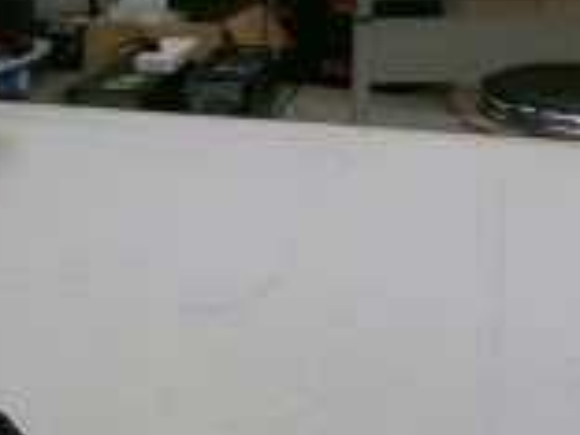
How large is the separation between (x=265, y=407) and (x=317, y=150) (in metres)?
0.214

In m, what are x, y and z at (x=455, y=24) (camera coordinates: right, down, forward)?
(0.367, -0.437, 1.896)

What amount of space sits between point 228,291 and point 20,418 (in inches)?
3.52

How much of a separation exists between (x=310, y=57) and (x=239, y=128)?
8.560ft

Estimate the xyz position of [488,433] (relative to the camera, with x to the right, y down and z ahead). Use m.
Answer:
(0.050, 0.055, 0.212)

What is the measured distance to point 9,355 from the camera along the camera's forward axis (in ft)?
0.784

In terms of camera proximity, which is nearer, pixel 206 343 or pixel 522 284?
pixel 206 343

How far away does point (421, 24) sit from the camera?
1.905 m

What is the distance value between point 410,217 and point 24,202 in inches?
6.59

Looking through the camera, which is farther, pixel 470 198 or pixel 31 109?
pixel 31 109

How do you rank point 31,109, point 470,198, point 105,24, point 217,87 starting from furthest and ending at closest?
point 105,24 → point 217,87 → point 31,109 → point 470,198

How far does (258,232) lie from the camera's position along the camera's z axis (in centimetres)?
32.3

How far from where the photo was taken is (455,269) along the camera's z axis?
0.970 ft

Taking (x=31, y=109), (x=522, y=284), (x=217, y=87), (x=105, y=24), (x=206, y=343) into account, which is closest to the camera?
(x=206, y=343)

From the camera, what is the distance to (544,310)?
26.9cm

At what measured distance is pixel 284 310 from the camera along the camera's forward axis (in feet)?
0.874

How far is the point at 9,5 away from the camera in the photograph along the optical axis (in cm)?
305.1

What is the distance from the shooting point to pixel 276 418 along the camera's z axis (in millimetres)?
215

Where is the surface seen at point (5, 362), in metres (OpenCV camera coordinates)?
(-0.086, 0.044, 0.235)

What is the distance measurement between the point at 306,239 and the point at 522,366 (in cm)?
10.2

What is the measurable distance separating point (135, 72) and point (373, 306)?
1.598 metres

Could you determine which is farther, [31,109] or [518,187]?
[31,109]

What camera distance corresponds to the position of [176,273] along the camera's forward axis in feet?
0.954
